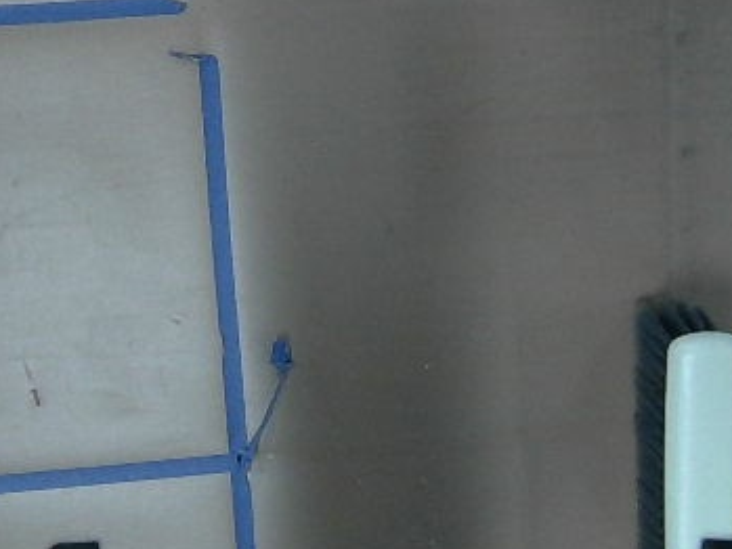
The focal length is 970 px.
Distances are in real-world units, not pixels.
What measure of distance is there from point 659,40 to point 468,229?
139mm

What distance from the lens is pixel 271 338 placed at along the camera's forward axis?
1.673ft

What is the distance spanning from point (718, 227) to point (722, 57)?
89 mm

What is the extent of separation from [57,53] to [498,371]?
281mm

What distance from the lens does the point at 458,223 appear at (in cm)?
50.9

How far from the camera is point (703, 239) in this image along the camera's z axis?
0.524 metres

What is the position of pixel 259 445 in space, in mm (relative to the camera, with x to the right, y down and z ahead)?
(-57, 90, 519)

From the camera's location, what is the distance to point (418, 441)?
1.730 ft

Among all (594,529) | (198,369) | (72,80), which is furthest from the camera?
(594,529)

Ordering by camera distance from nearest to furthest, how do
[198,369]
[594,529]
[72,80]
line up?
[72,80] < [198,369] < [594,529]

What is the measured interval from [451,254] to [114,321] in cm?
17.9

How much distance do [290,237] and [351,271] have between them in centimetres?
3.6

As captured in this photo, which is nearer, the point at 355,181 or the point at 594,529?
the point at 355,181

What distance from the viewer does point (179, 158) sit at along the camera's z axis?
489 millimetres

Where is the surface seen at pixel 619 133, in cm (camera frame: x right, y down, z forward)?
(13.2, -7.4, 50.9)

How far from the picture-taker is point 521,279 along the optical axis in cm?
51.8

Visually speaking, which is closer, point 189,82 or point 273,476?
point 189,82

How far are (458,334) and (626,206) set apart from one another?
0.111 m

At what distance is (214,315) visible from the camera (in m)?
0.505

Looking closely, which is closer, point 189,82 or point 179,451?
point 189,82

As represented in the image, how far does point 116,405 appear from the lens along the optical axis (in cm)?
50.8

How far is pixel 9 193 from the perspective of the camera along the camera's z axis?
0.484 m

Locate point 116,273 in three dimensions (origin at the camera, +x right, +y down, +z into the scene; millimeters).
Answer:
(-128, -1, 496)
